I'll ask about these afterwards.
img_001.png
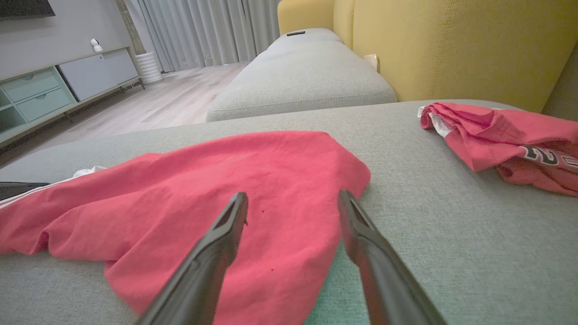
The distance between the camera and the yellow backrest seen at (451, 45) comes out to 440 millimetres.
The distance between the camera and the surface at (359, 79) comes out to 626 millimetres.
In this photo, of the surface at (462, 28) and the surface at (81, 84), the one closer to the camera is the surface at (462, 28).
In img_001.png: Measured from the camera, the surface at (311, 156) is 197 millimetres away.
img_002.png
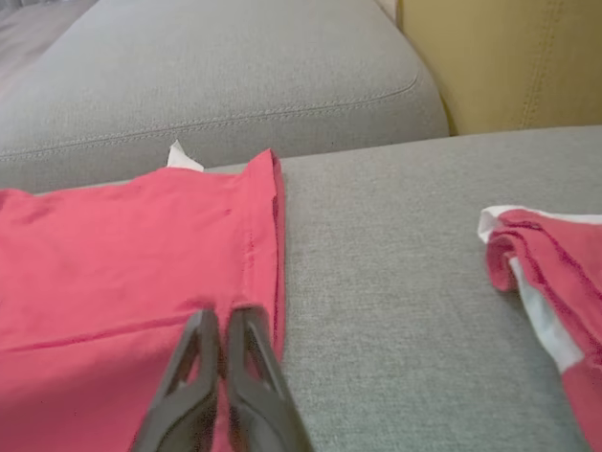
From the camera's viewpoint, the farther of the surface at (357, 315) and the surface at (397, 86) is the surface at (397, 86).
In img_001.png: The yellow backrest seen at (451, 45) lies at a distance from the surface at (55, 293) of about 696 millimetres.
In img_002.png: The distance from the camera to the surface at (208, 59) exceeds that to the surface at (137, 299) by 345 millimetres.
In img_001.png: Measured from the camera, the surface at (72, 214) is 199 millimetres away.
